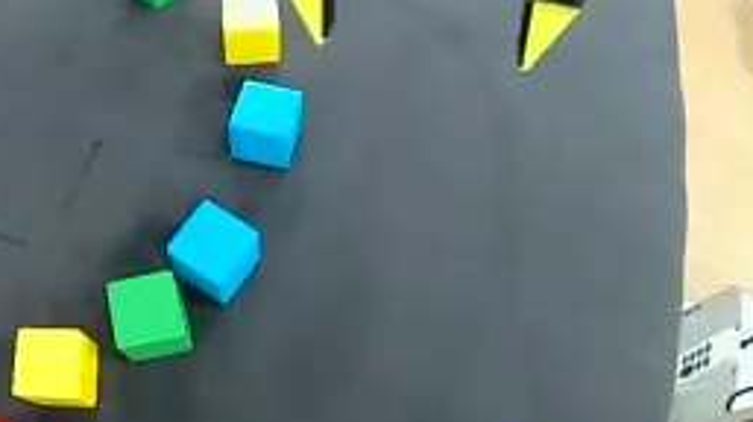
Prompt: Does moving the blue cube at 218,247 a short way to the left in the image take it farther from the yellow cube at 54,361?
Response: no

Prompt: If the camera image were flipped horizontally, on which side of the yellow cube at 54,361 would the blue cube at 218,247 appear, left or right?
Response: left

